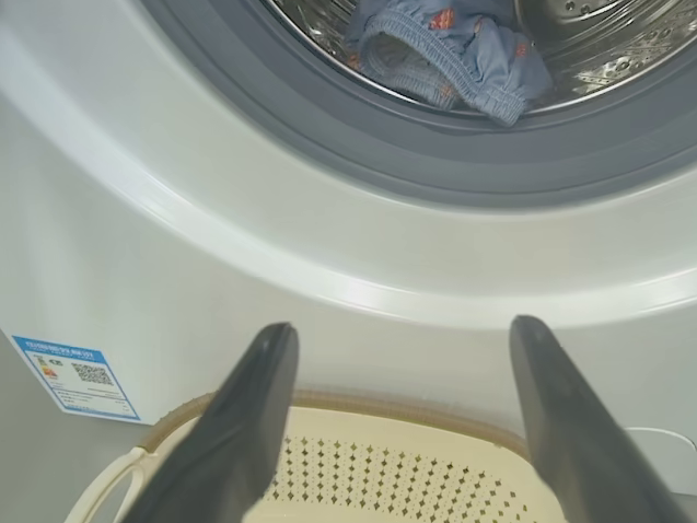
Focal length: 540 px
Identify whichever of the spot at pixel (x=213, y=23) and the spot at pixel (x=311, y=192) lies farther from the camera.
spot at pixel (x=311, y=192)
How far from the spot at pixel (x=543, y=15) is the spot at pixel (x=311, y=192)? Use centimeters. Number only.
35.5
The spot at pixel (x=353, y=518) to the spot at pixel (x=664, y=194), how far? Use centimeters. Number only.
32.7
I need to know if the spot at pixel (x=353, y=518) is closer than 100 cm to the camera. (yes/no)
Yes
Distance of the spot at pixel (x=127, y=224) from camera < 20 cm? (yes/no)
No
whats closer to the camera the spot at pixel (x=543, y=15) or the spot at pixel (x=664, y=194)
spot at pixel (x=664, y=194)
